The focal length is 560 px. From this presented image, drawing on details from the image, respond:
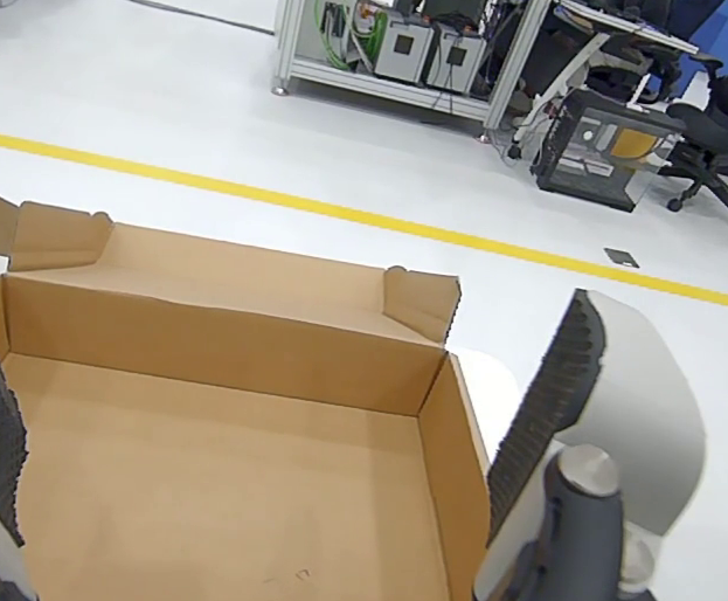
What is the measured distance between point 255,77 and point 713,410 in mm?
2494

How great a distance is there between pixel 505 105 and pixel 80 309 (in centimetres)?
286.7

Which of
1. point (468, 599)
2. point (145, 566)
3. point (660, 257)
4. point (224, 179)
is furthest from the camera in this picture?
point (660, 257)

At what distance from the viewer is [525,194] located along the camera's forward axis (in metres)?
2.618

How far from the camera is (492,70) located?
298.4cm

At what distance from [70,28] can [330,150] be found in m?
1.699

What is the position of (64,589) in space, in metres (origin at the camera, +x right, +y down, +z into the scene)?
(-0.157, 0.151, 0.265)

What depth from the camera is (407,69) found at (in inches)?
110.00

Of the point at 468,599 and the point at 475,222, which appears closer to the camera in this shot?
the point at 468,599

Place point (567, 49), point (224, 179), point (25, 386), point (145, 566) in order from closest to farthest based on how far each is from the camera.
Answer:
point (145, 566)
point (25, 386)
point (224, 179)
point (567, 49)

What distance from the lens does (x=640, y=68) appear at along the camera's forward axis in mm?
2896

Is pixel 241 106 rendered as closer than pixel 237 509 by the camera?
No

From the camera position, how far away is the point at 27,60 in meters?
2.442

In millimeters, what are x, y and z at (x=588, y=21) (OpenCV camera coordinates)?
(1058, -1344, 2819)

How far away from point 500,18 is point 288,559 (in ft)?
11.418

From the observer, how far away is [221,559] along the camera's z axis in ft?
0.998

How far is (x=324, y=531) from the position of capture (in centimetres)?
33.7

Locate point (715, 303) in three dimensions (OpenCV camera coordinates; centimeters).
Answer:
(139.0, 1.7, 237.6)

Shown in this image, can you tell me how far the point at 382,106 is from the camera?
9.801 ft

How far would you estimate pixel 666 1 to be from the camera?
286.1cm

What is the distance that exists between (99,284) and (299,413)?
0.551 ft

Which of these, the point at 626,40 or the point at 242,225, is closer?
the point at 242,225

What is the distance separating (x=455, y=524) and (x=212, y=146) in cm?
212.9
